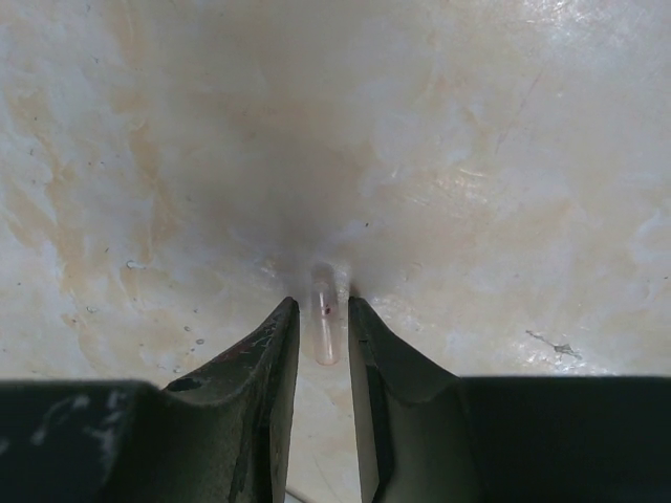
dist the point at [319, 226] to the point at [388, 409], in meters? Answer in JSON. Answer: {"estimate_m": 0.082}
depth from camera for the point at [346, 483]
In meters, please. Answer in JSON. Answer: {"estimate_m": 0.205}
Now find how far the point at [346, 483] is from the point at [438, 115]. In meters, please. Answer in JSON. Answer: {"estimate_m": 0.180}
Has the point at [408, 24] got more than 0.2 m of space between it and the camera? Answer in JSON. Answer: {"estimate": false}
